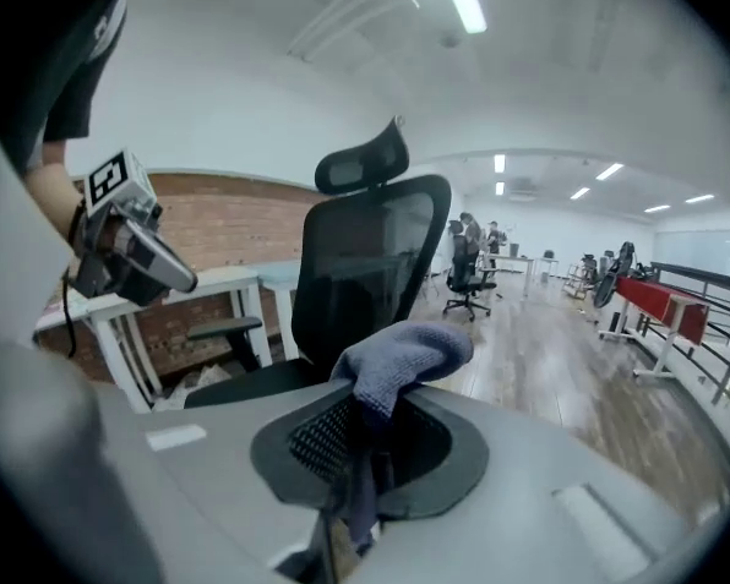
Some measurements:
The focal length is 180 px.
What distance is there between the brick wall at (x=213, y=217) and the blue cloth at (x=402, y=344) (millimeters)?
1555 mm
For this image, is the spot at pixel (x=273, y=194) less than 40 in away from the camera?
no
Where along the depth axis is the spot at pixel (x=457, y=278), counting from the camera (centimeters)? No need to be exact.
202 cm
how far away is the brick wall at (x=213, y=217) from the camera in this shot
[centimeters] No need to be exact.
106 cm
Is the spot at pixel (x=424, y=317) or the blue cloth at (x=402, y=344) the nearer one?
the blue cloth at (x=402, y=344)
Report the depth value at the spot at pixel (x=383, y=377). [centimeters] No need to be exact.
9 cm
